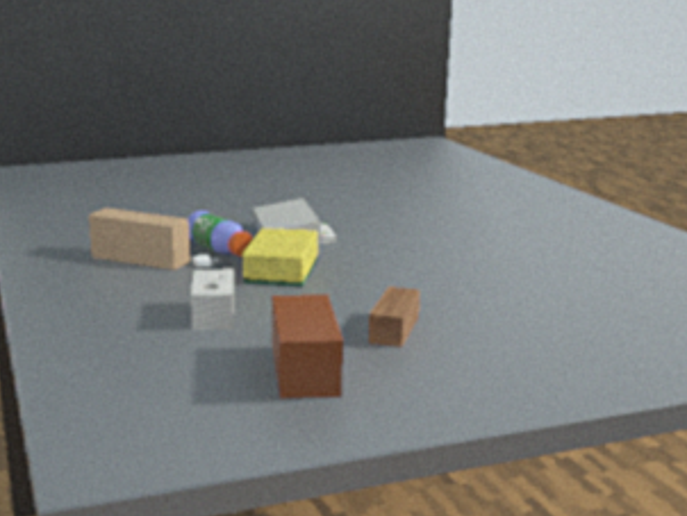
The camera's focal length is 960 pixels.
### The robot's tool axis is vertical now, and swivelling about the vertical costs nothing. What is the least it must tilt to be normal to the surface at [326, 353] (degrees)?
88

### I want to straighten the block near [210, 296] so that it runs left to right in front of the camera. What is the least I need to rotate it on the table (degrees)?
84

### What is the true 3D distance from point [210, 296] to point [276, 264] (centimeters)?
15

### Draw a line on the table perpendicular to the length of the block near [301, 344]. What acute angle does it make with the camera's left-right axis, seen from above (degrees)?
8

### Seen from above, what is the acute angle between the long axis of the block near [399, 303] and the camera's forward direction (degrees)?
15

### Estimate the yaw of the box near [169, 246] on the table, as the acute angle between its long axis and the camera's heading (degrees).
68

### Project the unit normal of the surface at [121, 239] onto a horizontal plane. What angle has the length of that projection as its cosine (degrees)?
0

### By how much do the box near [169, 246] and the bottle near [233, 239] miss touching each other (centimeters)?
3

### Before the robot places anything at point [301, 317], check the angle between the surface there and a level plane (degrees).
0

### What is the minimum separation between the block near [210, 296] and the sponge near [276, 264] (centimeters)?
6

